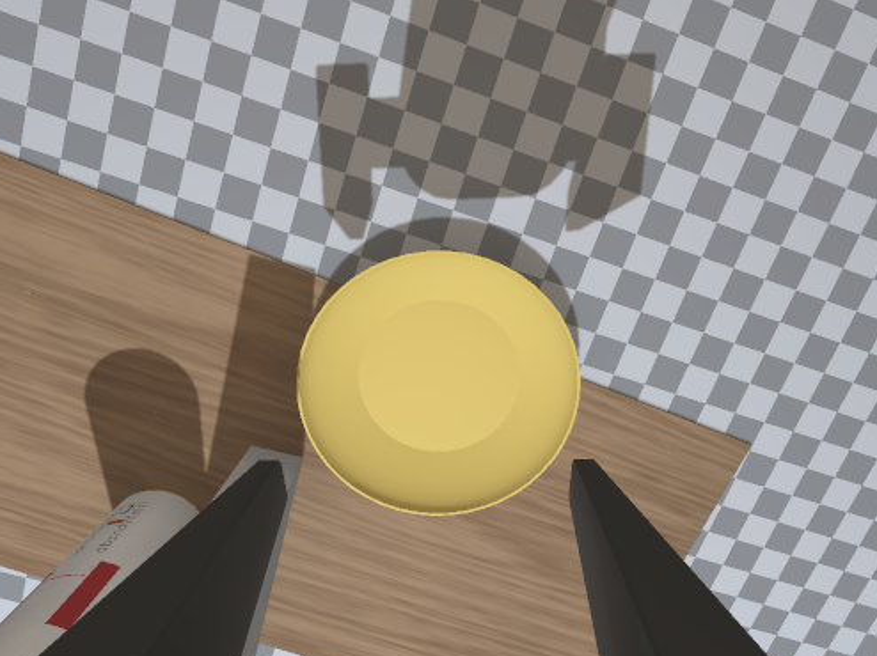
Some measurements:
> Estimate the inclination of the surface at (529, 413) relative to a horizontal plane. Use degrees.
About 26°
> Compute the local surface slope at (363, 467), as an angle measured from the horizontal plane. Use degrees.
About 34°
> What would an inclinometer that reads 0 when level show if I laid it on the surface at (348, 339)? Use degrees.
About 26°
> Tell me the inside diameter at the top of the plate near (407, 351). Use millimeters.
About 140 mm
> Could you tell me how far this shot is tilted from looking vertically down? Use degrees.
About 16°
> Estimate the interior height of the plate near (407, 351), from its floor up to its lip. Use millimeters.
About 17 mm
